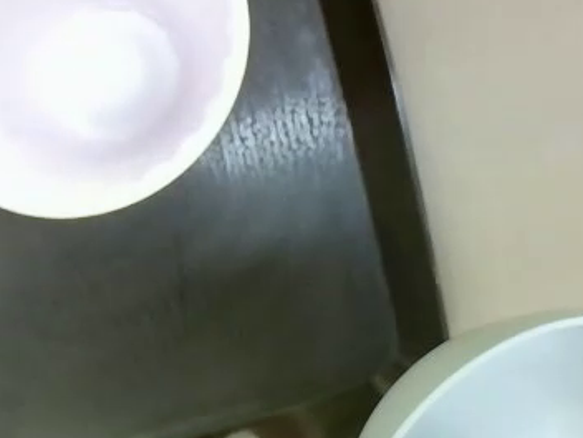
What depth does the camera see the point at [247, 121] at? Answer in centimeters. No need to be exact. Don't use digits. twenty-eight centimetres
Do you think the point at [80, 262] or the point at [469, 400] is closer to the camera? the point at [469, 400]
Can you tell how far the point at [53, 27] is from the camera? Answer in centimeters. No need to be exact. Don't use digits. twenty-four centimetres
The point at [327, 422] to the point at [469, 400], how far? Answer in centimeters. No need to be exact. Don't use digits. eighteen centimetres
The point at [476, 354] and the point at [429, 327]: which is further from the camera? the point at [429, 327]
